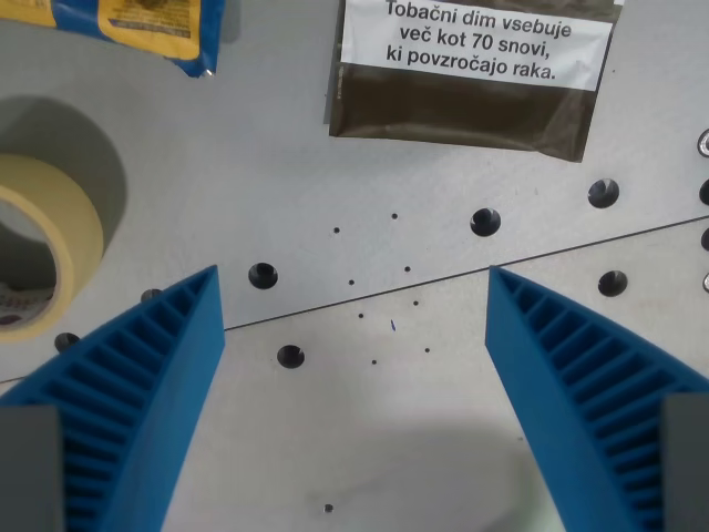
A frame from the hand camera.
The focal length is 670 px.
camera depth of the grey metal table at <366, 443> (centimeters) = 47.2
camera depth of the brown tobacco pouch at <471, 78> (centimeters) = 36.2
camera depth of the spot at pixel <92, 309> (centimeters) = 42.4
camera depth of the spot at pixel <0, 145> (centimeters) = 37.9
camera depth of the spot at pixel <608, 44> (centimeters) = 36.1
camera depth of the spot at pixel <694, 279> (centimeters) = 42.4
